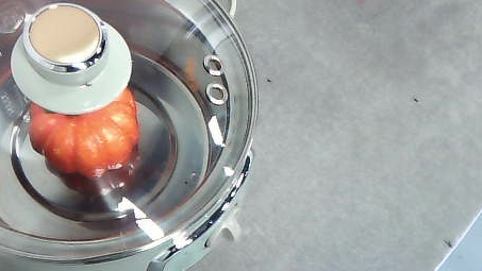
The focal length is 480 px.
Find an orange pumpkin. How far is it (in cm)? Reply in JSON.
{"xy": [90, 144], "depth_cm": 33.3}
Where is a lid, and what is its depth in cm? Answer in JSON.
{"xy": [14, 192], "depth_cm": 39.6}
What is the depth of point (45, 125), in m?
0.320
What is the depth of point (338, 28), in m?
0.552
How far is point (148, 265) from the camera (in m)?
0.336
